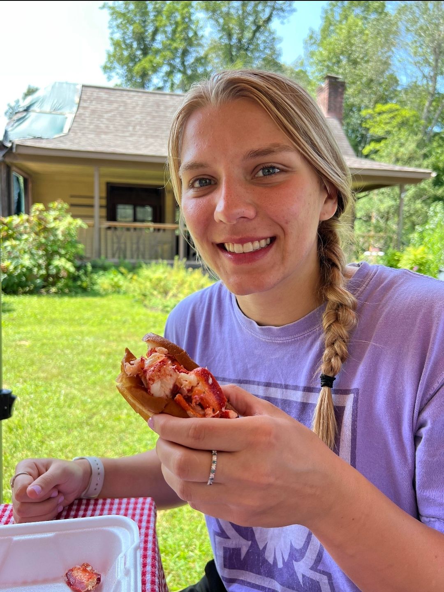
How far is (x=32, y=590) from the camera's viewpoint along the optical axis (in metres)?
1.02

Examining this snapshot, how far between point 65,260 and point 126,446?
6.80 meters

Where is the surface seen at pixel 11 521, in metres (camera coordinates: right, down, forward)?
(-0.62, 0.67, 1.33)

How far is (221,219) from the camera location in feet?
4.26

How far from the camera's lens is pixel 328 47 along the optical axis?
28.0 meters

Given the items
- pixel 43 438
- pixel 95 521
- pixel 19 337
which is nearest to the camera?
pixel 95 521

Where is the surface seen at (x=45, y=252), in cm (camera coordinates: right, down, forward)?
(-393, -97, 996)

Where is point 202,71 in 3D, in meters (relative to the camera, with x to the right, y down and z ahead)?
(-1.22, -14.37, 28.69)

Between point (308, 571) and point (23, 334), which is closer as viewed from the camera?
point (308, 571)

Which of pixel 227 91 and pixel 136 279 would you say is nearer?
pixel 227 91

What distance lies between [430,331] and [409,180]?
13611 millimetres

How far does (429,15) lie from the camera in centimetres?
2023

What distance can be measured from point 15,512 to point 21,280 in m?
9.22

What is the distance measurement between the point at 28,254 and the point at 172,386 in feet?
31.8

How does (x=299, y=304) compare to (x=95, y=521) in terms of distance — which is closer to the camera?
(x=95, y=521)

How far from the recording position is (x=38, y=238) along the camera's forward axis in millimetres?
9969

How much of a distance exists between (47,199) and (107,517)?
48.6ft

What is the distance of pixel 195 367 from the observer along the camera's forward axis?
44.1 inches

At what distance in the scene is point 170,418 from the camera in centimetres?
85

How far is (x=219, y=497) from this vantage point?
88cm

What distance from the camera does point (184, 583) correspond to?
9.32ft

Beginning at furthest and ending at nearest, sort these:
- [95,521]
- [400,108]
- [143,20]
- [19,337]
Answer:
[143,20] → [400,108] → [19,337] → [95,521]

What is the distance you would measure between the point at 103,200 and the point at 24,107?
342cm
